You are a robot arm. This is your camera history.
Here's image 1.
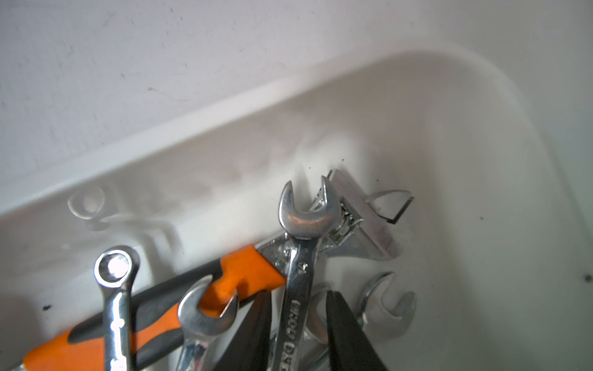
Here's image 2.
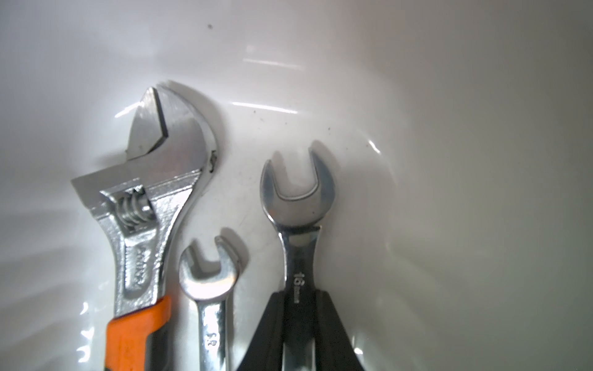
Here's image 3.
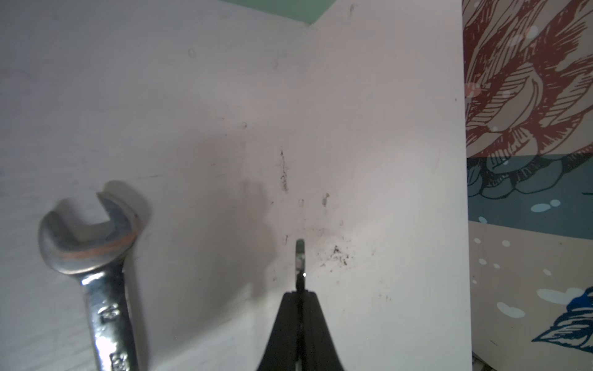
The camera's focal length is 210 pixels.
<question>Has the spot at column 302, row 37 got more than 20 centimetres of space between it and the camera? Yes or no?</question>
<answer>No.</answer>
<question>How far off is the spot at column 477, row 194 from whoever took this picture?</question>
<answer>28.8 centimetres.</answer>
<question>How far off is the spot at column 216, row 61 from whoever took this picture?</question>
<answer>9.5 centimetres.</answer>
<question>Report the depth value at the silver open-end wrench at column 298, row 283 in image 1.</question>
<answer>10.0 centimetres.</answer>
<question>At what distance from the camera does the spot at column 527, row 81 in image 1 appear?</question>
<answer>16.1 centimetres.</answer>
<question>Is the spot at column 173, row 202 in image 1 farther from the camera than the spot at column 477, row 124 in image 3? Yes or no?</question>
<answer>No.</answer>
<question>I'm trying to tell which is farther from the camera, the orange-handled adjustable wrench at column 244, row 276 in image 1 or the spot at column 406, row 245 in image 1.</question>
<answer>The spot at column 406, row 245 in image 1.</answer>
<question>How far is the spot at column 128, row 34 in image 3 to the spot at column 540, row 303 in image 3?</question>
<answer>44.8 centimetres.</answer>
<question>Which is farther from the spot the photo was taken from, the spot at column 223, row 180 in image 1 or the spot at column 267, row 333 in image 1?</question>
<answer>The spot at column 223, row 180 in image 1.</answer>
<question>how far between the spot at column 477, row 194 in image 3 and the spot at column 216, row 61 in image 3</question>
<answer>35.3 centimetres.</answer>
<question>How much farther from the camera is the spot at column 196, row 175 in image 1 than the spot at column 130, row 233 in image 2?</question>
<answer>2.3 centimetres.</answer>
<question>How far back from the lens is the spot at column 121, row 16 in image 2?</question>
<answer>7.7 centimetres.</answer>
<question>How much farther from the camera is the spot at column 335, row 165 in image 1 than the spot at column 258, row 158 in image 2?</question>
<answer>3.9 centimetres.</answer>
